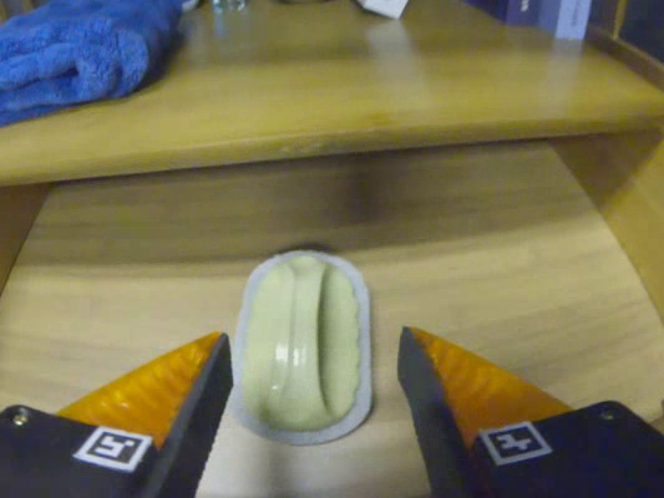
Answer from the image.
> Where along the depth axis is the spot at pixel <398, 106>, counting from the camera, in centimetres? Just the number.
18.3
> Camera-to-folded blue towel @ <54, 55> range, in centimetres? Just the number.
15.7
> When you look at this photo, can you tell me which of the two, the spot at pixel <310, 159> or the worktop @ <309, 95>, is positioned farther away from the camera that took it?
spot at pixel <310, 159>
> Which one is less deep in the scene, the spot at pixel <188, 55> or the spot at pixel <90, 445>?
spot at pixel <90, 445>
